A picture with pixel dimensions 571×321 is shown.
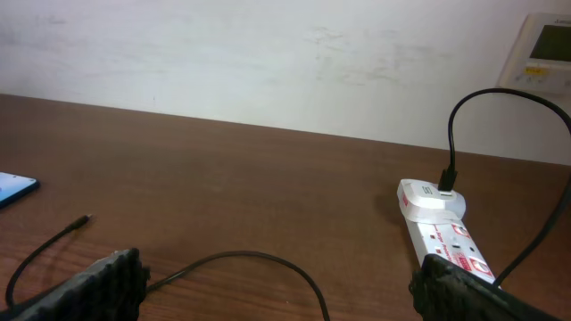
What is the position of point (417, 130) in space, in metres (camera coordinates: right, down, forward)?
(0.278, -0.059, 0.594)

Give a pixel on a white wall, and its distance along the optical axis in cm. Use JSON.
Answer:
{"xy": [267, 53], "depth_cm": 56.0}

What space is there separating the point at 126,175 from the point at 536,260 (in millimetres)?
557

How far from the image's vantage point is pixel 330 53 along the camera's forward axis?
543mm

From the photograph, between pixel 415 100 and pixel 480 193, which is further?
pixel 415 100

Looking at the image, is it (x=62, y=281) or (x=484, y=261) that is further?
(x=484, y=261)

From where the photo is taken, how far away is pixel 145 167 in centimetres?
45.7

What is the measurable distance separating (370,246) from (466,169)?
316 mm

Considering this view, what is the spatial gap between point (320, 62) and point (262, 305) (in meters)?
0.44

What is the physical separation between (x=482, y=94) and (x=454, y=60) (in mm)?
92

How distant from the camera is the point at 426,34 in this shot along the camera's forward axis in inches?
19.93

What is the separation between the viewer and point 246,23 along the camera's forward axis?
21.25 inches

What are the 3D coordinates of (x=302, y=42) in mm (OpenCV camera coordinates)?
(37, -220, 541)

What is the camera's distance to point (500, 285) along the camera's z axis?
307mm

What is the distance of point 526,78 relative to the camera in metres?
0.50

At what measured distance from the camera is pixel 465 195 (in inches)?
18.03

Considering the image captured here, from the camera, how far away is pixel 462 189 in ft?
1.55
